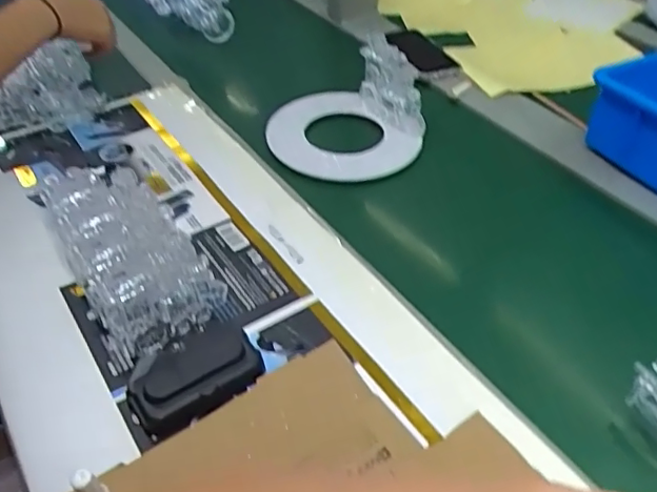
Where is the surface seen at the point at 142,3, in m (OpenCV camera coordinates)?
(-0.316, -0.413, 1.033)

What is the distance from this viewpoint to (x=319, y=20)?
1.068 metres

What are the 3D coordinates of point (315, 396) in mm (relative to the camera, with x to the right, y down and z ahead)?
(-11, 121, 485)

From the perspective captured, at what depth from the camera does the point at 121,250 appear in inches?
19.67

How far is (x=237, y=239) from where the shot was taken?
0.631m

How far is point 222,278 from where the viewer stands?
1.896 feet

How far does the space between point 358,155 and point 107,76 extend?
40.2 cm

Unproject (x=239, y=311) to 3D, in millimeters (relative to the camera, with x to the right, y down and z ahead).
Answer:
(-83, 62, 568)

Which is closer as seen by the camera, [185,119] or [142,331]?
[142,331]

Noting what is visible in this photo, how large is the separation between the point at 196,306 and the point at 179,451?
0.413 ft

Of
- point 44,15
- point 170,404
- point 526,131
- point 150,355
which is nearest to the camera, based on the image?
point 170,404

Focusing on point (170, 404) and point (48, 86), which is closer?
point (170, 404)

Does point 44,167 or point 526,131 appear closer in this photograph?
point 44,167

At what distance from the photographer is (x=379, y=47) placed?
0.757m

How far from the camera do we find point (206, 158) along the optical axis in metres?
0.766

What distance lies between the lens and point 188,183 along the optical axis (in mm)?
698

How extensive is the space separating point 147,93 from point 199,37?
250 mm

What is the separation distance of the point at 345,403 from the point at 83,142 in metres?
0.500

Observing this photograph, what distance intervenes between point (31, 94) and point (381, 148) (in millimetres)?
462

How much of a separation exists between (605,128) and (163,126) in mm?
556

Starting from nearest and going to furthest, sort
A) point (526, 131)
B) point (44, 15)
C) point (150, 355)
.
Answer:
point (150, 355) → point (44, 15) → point (526, 131)

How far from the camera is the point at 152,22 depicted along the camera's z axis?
1.039 m

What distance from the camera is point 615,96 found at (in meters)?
0.677
